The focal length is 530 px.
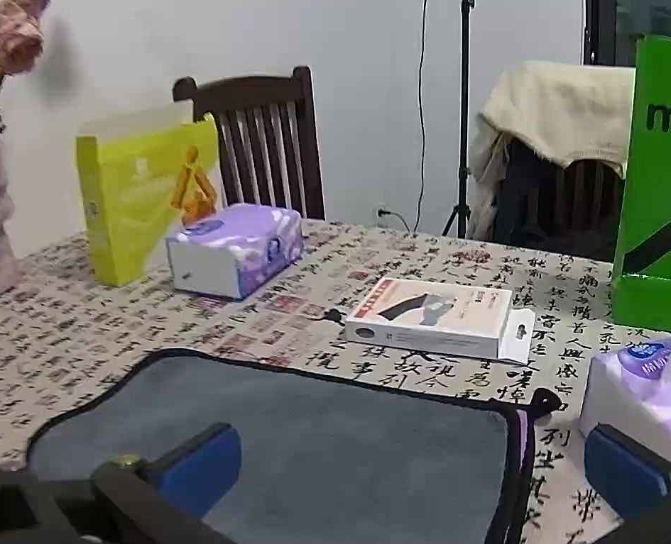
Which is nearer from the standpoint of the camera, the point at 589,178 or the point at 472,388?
the point at 472,388

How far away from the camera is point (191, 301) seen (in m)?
0.554

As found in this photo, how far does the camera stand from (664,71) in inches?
14.04

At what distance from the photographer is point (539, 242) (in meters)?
1.293

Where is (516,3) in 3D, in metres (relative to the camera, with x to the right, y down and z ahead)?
(0.577, -0.923, 1.551)

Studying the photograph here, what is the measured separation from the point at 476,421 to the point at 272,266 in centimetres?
32.0

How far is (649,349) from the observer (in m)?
0.278

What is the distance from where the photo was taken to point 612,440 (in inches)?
4.23

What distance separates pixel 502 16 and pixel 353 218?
85.7 cm

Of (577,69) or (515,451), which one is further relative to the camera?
(577,69)

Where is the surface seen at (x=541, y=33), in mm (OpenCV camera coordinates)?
(670, -828, 1573)

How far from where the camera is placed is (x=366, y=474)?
288 millimetres

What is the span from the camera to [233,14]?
105.6 cm

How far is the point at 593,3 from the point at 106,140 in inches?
67.82

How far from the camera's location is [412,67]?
67.29 inches

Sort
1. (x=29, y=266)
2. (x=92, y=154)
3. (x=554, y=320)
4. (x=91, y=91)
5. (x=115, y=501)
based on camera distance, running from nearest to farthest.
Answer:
(x=115, y=501), (x=554, y=320), (x=92, y=154), (x=29, y=266), (x=91, y=91)

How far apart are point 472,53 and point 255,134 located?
880 mm

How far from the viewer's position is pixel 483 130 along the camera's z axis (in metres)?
1.260

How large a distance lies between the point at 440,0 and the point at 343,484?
1.672m

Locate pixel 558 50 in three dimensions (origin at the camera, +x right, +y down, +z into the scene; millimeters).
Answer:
(736, -777, 1585)

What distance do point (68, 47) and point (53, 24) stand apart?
5.2 cm

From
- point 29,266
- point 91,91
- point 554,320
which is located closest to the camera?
point 554,320

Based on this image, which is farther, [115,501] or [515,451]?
[515,451]
